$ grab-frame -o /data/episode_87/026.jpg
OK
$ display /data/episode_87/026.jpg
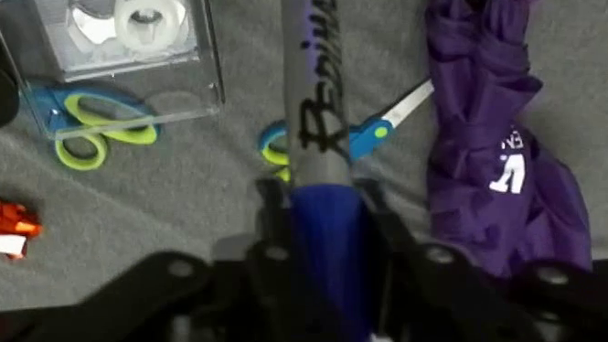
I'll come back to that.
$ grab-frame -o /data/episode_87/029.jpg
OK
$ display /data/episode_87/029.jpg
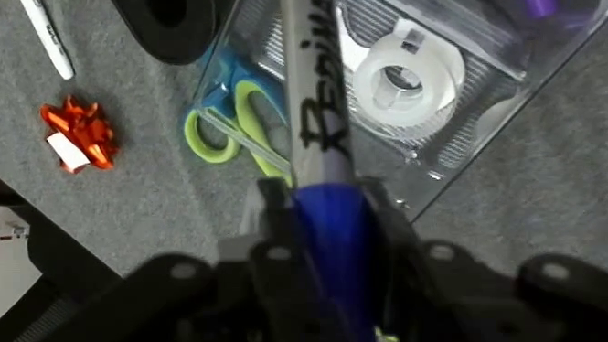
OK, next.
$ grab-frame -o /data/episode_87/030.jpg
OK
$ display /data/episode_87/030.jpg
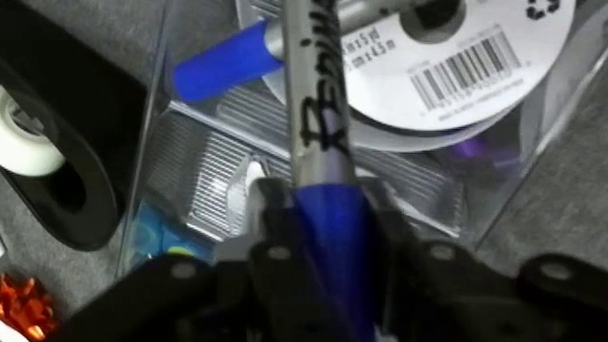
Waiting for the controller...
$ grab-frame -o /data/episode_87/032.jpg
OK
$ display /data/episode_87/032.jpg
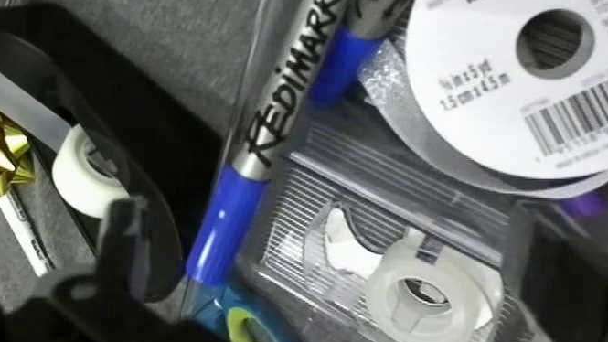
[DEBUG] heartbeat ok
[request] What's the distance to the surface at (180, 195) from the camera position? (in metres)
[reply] About 0.282 m from the camera.
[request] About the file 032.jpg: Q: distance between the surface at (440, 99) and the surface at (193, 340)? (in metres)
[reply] ~0.146 m
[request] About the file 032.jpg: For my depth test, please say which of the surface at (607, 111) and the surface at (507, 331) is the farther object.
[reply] That would be the surface at (507, 331).
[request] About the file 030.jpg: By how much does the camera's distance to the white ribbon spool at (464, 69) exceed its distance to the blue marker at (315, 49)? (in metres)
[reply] The gap is 0.050 m.
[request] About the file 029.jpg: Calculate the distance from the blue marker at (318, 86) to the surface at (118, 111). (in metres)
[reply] Estimated: 0.331 m.
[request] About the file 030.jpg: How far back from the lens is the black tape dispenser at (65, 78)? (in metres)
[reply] 0.294 m, roughly.
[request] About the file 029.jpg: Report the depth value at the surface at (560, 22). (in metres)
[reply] Depth: 0.309 m.
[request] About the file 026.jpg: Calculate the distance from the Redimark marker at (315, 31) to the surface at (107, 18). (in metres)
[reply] My estimate is 0.297 m.
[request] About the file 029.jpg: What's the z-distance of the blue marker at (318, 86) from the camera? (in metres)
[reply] I'd estimate 0.172 m.
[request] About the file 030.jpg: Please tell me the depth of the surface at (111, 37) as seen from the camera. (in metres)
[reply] Close to 0.311 m.
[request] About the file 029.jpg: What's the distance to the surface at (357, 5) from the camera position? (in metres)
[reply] Close to 0.335 m.
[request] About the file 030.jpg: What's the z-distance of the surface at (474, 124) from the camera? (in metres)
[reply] Depth: 0.240 m.
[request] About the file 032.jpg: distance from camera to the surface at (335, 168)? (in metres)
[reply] Estimated at 0.273 m.
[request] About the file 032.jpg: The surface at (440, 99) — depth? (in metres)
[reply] It's roughly 0.219 m from the lens.
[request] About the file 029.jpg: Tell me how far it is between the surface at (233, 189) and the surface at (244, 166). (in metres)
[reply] Close to 0.025 m.
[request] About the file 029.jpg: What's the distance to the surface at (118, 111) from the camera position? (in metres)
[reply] 0.472 m or so.
